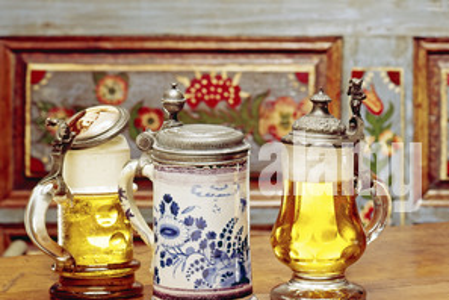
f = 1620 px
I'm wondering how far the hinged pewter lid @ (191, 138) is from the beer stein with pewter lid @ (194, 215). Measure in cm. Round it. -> 8
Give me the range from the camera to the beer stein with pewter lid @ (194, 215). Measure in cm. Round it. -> 159
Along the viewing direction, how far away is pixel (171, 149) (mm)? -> 1587
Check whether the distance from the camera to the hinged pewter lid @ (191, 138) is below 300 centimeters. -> Yep.
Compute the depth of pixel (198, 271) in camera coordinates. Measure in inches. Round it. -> 63
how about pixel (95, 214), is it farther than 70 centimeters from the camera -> Yep.
